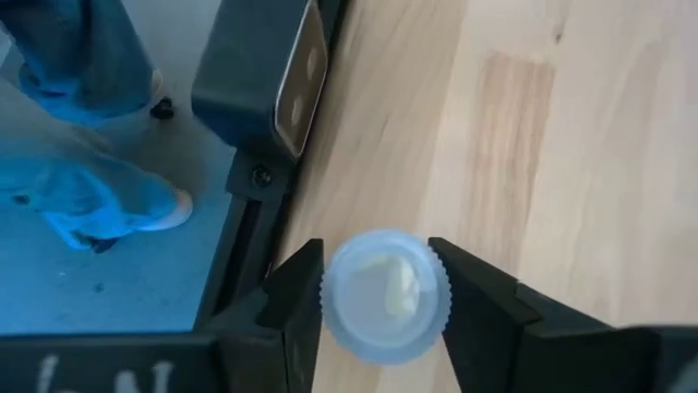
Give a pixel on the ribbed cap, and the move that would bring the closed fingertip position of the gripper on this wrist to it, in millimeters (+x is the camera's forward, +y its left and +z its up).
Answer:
(331, 294), offset (-25, 14, -5)

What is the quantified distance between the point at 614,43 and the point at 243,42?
168 mm

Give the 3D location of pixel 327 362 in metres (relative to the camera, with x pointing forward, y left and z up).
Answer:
(0.144, 0.008, -0.068)

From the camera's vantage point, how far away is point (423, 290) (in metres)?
0.08

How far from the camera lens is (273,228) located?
0.491 ft

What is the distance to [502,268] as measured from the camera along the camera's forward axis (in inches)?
5.87

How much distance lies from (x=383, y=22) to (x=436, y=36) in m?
0.03

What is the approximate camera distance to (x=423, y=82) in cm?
16.0

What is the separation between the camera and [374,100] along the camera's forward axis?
15.9 cm

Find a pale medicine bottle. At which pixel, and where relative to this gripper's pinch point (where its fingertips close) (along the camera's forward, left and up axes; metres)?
(384, 295), offset (-0.027, 0.002, -0.005)

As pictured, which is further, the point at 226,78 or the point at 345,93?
the point at 345,93

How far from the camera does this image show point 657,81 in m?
0.16

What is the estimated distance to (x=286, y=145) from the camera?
0.390 ft

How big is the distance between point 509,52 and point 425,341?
0.458ft

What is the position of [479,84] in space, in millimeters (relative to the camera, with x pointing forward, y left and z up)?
(160, -60, 50)

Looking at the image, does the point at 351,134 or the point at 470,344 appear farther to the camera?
the point at 351,134

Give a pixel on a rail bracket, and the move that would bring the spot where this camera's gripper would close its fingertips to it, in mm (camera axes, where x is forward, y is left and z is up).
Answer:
[291, 71], offset (-5, 27, 55)

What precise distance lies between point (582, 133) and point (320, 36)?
123mm

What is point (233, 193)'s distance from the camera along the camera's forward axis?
0.478 ft

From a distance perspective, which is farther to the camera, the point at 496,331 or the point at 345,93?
the point at 345,93
